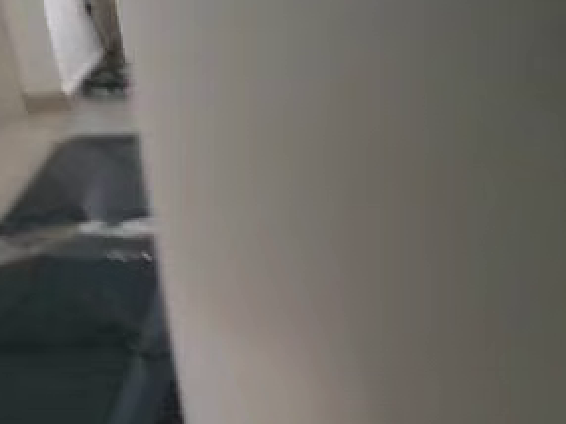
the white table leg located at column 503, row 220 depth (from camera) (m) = 0.046
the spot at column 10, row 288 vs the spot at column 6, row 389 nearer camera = spot at column 6, row 389
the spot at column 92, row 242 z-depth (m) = 0.605
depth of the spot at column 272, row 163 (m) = 0.050
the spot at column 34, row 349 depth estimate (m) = 0.487
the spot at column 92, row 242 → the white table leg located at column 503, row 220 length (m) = 0.580
